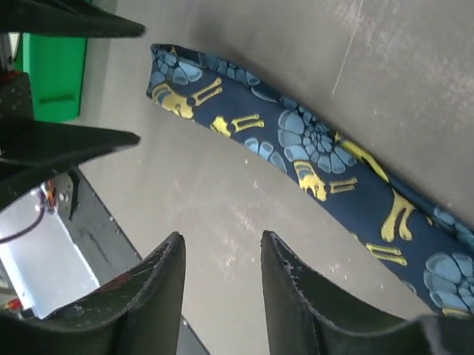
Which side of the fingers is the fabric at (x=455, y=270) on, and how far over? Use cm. 10.0 right
